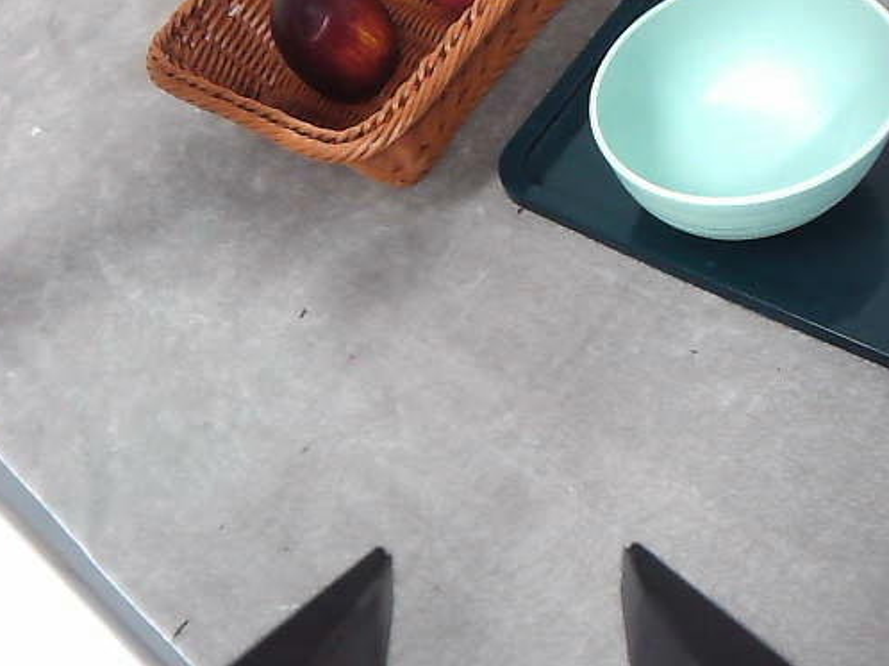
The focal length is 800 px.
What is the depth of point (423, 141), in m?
0.408
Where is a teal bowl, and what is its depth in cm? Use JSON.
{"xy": [745, 104], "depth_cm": 37.0}
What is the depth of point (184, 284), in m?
0.445
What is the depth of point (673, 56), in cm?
36.1
